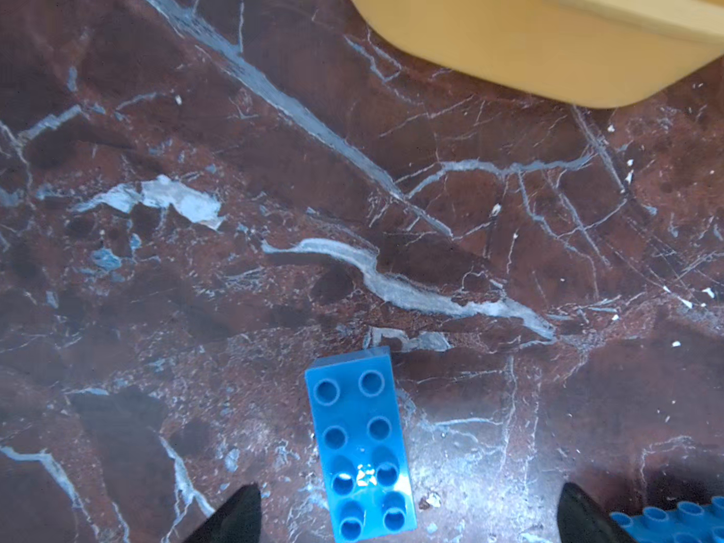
- To grasp the blue studded plastic brick @ (349,381), what opening width is needed? Roughly is fine. Write numbers in words.
- three centimetres
- What's the biggest dimension of the blue studded plastic brick @ (349,381)? Roughly is fine. Write numbers in words.
- six centimetres
- Tell me the distance from the camera to the blue studded plastic brick @ (349,381). Roughly is fine. Write numbers in words.
- thirteen centimetres
